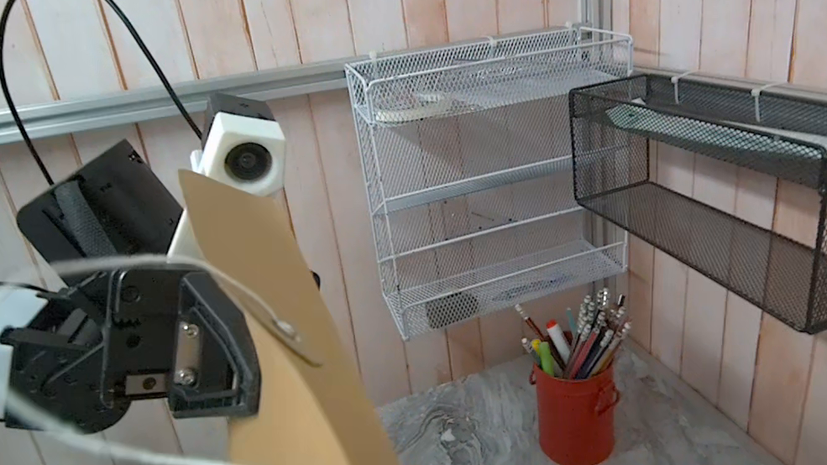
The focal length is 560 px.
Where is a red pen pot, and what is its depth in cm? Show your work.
Location: (573, 404)
Edge pixels: (537, 419), (613, 415)
Span in the image = √((613 − 537)² + (419 − 415)²) = 76 px
Actual span ≈ 8.8 cm
Depth = focal length × actual span / span in the image = 560 × 8.8 / 76 = 64.8 cm
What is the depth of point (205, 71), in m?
0.654
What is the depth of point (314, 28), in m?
0.686
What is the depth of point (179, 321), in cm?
27.5
